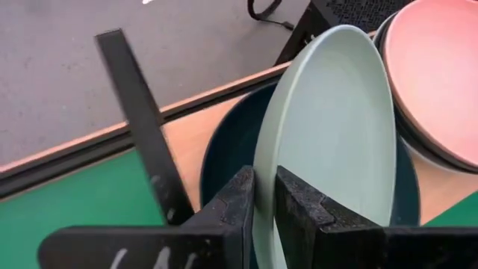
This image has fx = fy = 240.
The white plate at <327, 134> - right of the hand or not? Format: JSON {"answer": true}
How far forward is the white plate at <327, 134>, measured from the fingertips along where the gripper points (inches)? Format: JSON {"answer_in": 2.5}
